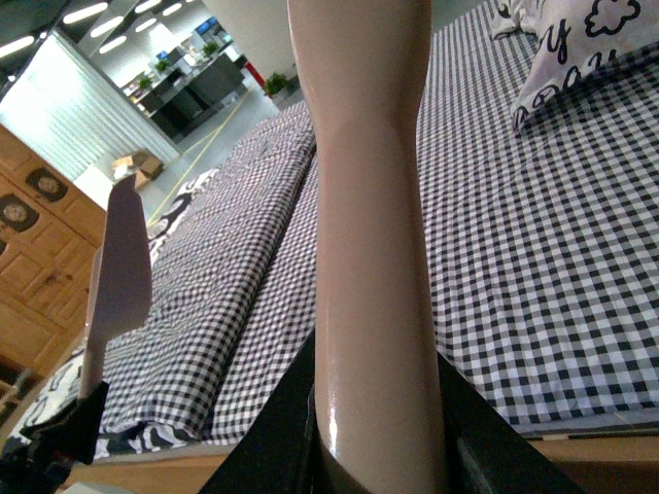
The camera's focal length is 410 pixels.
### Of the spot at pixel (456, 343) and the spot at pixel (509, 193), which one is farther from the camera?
spot at pixel (509, 193)

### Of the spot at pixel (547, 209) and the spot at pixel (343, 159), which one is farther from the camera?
spot at pixel (547, 209)

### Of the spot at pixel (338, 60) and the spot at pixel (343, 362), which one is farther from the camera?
spot at pixel (338, 60)

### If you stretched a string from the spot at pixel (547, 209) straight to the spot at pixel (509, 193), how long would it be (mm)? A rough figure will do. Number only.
86

